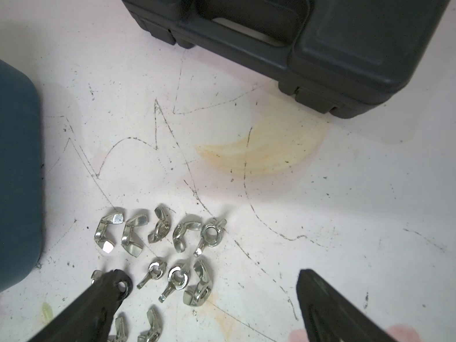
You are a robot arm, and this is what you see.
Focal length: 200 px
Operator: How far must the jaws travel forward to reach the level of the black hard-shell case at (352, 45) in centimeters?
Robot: 7.4
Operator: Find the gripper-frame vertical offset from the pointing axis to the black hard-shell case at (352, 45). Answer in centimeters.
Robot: up by 9.8
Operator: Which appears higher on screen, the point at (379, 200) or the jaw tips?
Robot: the point at (379, 200)
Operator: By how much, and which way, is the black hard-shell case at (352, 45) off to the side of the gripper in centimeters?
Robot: right by 8.7
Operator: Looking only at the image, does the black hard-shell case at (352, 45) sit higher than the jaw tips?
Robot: yes
